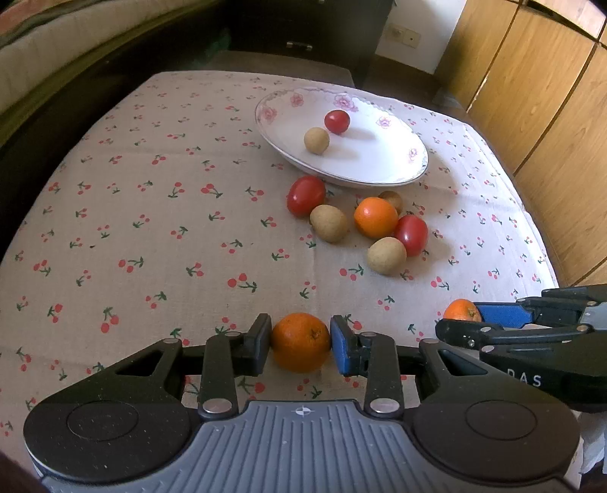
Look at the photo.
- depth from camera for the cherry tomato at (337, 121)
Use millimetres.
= 286
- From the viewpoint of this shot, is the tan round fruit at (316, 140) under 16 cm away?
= No.
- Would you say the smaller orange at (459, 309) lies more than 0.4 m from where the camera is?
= No.
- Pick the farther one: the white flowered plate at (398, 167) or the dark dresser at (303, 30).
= dark dresser
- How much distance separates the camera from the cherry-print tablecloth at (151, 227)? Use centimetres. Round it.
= 19
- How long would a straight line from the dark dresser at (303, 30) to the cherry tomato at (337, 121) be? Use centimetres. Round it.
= 81
